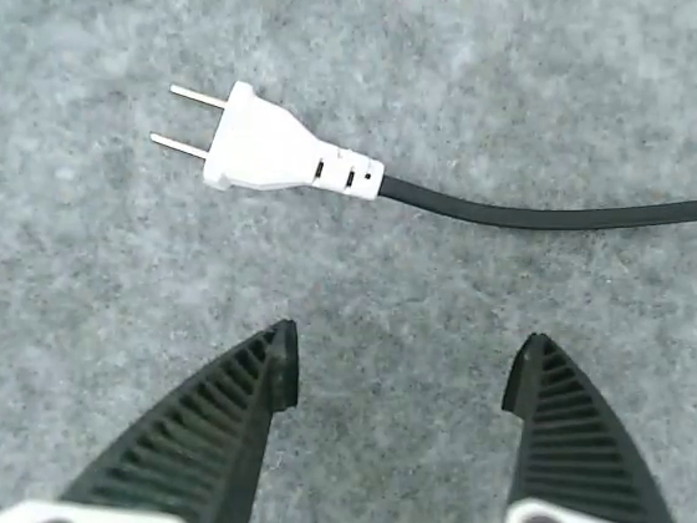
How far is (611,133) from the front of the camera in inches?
5.72

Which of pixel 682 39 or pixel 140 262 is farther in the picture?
pixel 682 39

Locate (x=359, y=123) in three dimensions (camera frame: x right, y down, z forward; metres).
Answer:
(0.003, -0.034, 0.137)

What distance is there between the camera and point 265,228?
131 millimetres

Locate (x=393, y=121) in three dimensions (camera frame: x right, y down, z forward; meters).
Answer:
(0.011, -0.035, 0.138)

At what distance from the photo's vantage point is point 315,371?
130 mm

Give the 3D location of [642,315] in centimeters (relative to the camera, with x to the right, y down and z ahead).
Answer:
(7.3, 1.3, 14.1)

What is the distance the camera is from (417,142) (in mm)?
138

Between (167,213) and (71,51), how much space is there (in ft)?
0.145

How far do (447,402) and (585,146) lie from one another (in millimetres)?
74

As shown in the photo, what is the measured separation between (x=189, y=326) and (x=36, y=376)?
0.110 feet

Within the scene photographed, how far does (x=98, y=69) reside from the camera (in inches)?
5.15

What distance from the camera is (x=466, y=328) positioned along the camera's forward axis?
0.444ft

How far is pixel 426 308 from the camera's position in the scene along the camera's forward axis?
134 mm

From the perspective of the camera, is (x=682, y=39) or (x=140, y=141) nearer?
(x=140, y=141)

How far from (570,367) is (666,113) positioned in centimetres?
8.1

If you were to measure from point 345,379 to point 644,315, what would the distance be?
0.077 meters

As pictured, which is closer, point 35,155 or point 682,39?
point 35,155

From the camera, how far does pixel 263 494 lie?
0.414 ft

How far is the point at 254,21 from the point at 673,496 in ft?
0.506

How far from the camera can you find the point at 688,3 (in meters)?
0.153
